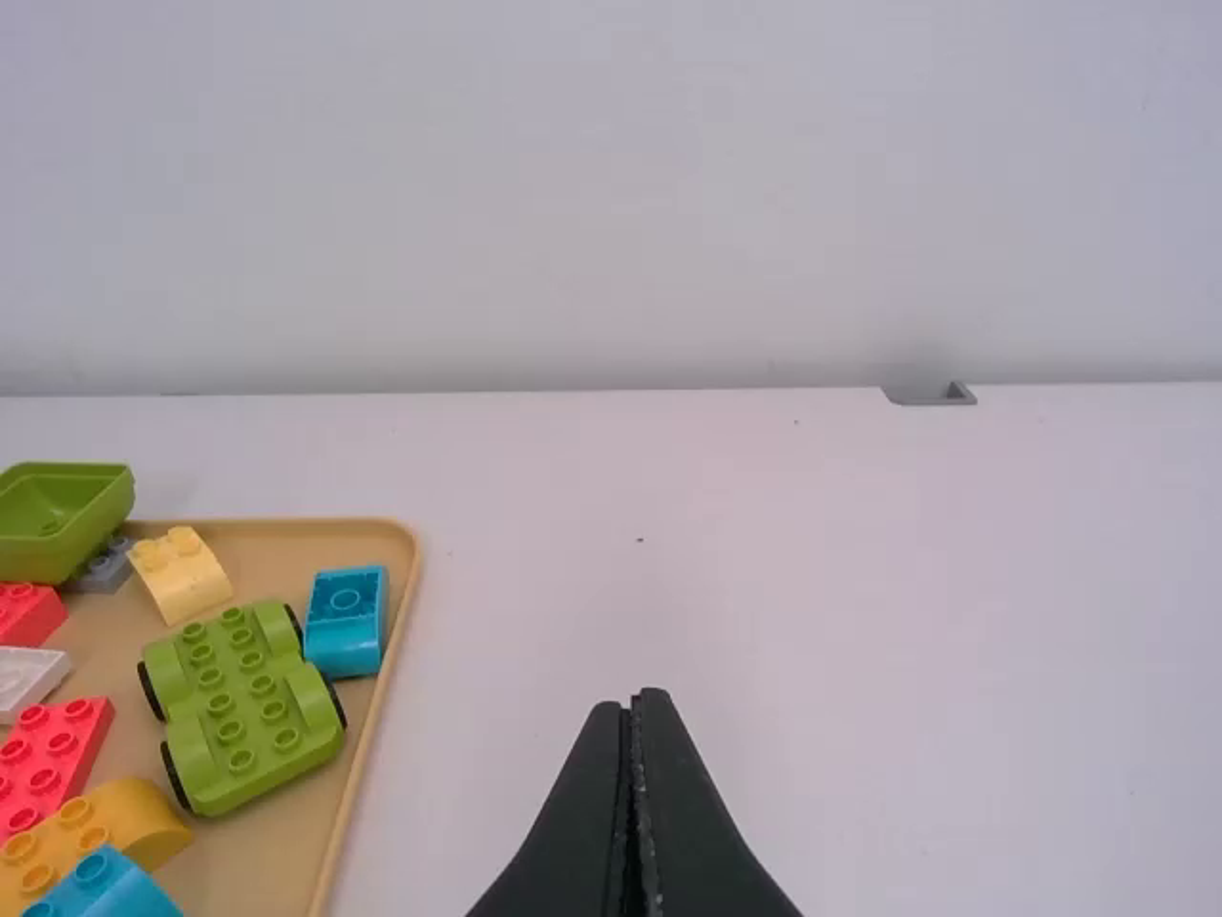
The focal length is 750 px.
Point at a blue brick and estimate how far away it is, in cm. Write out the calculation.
Position in the image: (346, 616)
Endpoints: (307, 618), (383, 623)
Apparent size = √((383 - 307)² + (623 - 618)²) = 76 px
True size ≈ 3.5 cm
Depth = focal length × true size / apparent size = 750 × 3.5 / 76 = 34.5 cm
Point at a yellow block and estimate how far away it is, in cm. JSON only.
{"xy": [180, 572], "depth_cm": 35.9}
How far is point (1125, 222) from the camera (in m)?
0.539
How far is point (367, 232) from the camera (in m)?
0.525
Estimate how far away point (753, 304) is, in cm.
56.4
